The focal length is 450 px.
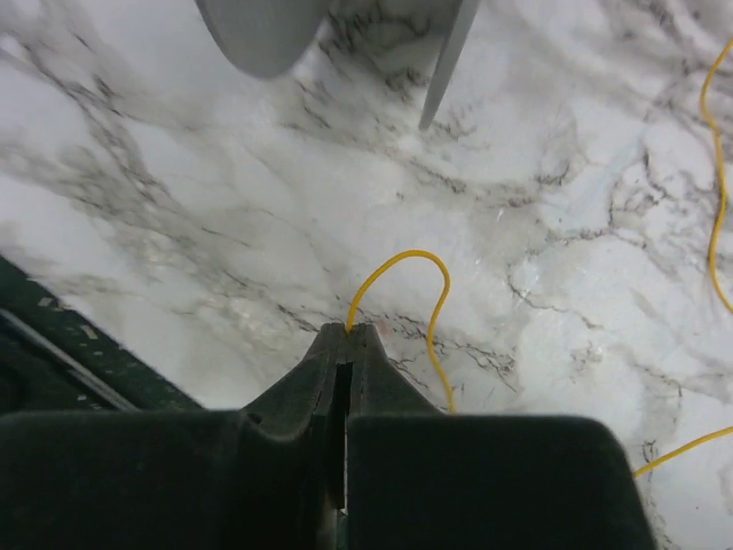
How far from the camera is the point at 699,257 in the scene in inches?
9.14

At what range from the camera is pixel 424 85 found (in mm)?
230

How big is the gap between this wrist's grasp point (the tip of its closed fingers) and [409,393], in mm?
63

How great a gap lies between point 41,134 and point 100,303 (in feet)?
0.30

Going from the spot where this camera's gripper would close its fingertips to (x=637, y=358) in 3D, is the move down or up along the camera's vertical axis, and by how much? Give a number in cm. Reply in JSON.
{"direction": "down", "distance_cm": 2.3}

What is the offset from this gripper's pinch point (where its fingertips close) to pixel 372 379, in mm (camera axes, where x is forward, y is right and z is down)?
(-55, 7, 2)

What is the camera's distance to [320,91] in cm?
23.0

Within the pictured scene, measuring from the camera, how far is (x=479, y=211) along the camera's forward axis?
0.760ft

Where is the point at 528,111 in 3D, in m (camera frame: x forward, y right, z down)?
(0.230, 0.082, -0.085)

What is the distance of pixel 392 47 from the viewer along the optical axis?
9.02 inches

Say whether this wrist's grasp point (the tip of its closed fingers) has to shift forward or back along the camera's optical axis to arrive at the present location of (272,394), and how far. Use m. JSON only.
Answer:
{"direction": "back", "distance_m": 0.061}

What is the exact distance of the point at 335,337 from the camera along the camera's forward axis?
0.419ft

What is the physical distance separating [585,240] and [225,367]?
199 mm

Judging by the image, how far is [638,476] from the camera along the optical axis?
236 millimetres

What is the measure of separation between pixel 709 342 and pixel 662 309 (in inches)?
1.20

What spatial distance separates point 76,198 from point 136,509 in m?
0.25

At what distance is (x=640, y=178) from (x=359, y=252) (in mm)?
151

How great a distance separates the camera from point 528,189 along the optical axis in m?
0.23

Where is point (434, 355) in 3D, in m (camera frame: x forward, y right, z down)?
(0.234, 0.034, 0.041)

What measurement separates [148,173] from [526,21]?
0.21 metres

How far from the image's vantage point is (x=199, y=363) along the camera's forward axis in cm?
23.4

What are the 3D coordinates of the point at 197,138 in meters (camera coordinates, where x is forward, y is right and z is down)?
(0.231, -0.089, -0.072)
